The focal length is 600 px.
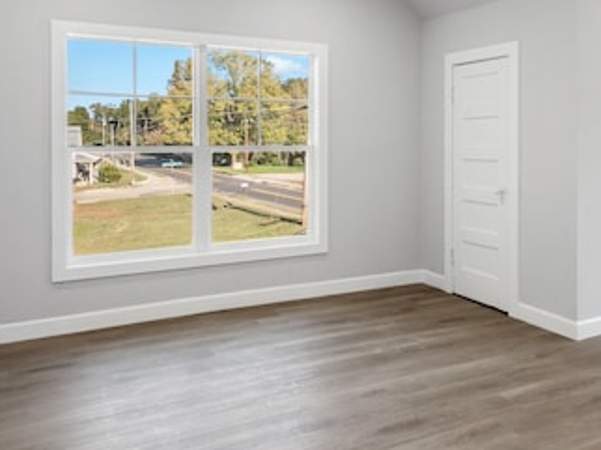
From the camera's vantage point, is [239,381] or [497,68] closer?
[239,381]

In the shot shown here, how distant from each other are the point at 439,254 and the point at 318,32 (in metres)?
2.25

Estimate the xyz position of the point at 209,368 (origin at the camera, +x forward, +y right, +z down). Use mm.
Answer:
(3722, -516, 821)

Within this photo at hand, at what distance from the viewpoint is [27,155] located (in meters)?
4.17

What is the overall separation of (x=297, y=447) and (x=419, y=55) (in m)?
3.80

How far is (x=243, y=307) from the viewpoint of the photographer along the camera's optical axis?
493 cm

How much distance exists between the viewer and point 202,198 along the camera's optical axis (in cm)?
476

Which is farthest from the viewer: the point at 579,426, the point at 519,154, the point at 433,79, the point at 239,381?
the point at 433,79

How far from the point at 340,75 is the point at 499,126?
4.66 feet

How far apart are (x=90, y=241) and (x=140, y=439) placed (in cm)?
199

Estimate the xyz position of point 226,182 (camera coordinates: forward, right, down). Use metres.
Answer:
(5.02, -0.60, -0.38)

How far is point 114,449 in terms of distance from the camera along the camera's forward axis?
2.87 meters

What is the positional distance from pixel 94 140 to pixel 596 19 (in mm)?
3673

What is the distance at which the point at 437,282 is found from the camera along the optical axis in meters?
5.44

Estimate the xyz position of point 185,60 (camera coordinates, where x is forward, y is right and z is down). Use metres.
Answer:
(4.63, -0.89, -1.29)

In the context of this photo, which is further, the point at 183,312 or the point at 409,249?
the point at 409,249

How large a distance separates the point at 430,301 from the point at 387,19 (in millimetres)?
2507

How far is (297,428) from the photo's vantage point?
2.98 m

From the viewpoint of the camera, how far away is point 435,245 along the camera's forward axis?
546cm

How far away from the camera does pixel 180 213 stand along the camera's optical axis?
487cm

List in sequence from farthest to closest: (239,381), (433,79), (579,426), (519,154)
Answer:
(433,79)
(519,154)
(239,381)
(579,426)

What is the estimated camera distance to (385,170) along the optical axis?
5392 millimetres

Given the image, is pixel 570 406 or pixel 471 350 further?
pixel 471 350
